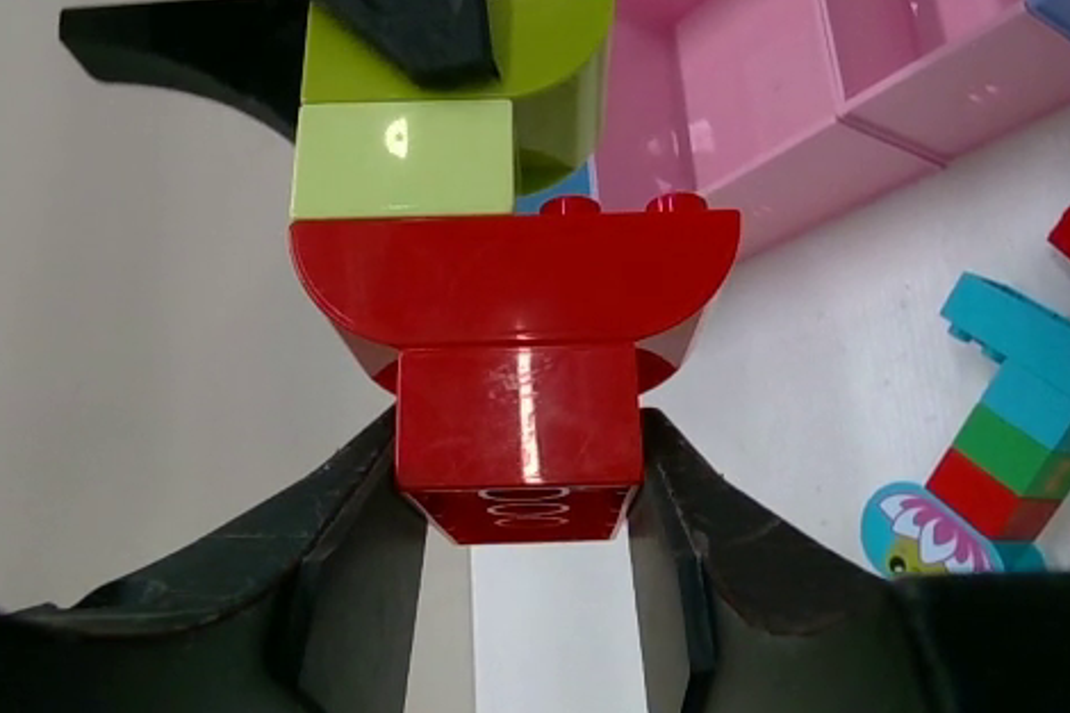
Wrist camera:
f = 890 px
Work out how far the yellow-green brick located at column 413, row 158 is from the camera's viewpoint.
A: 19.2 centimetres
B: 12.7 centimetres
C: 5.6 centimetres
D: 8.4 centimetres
B
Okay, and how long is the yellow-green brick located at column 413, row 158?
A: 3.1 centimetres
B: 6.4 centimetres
A
